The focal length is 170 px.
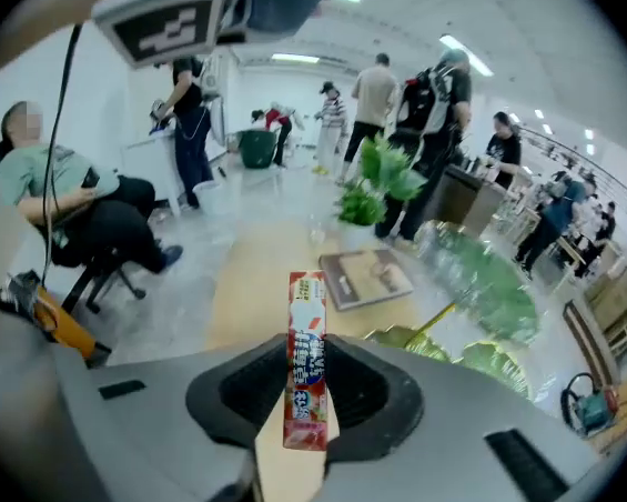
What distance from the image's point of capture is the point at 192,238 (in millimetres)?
1233

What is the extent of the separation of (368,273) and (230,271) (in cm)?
36.9

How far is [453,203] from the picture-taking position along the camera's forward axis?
1143 millimetres

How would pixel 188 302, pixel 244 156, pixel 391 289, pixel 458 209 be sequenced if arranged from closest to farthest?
pixel 391 289
pixel 188 302
pixel 458 209
pixel 244 156

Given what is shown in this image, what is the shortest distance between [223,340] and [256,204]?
164.1 cm

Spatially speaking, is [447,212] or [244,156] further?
[244,156]

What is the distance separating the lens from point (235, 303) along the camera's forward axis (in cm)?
35.7

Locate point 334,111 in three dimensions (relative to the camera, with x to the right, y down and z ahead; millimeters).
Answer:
(357, -2236, 2246)

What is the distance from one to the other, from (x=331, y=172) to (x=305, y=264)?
113.70 inches

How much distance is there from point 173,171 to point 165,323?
141.0 cm

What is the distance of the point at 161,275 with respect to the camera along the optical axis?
932mm

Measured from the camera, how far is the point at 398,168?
1.298 feet

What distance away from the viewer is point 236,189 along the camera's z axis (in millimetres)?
2024

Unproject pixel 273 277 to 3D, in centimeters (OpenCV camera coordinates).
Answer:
(-10.4, 6.8, 42.7)

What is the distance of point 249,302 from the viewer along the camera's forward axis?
1.189 feet

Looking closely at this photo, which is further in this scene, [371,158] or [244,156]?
[244,156]

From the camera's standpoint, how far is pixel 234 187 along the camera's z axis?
208.3 cm

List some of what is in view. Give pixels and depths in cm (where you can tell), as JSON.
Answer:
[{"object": "candy pack", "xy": [306, 299]}, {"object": "tabletop", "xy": [246, 288], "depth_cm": 39.2}]
